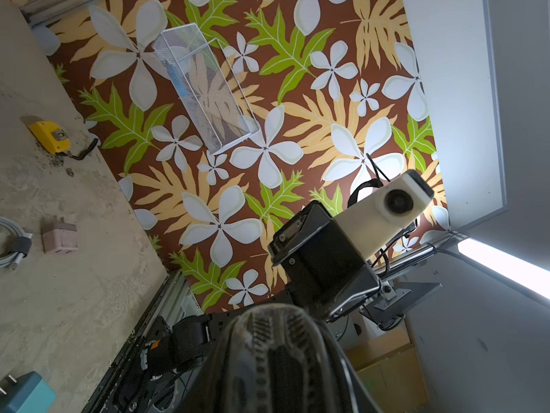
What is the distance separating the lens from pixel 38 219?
38.4 centimetres

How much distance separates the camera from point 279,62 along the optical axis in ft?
2.168

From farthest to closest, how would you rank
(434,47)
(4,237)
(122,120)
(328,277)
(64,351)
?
(434,47) > (122,120) > (64,351) > (4,237) > (328,277)

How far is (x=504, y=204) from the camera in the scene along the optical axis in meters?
0.883

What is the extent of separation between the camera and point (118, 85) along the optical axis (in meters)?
0.642

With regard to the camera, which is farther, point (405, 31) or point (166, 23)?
point (405, 31)

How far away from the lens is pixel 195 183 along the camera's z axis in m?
0.717

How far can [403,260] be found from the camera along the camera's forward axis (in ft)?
2.686

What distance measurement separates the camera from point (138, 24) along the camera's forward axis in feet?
2.017

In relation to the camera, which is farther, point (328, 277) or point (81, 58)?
point (81, 58)

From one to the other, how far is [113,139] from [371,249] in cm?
75.5

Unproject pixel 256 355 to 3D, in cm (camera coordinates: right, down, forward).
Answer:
(-0.5, 4.0, 6.7)

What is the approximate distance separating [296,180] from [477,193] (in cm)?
68.8

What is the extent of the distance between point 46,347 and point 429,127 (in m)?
1.018

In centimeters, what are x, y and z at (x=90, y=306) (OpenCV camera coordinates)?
(-33.3, 16.9, 41.6)

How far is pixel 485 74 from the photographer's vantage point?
74.9 cm

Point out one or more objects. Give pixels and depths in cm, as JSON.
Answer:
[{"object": "pink plug", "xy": [59, 238], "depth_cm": 38.1}]

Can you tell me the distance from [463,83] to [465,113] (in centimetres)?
8.9
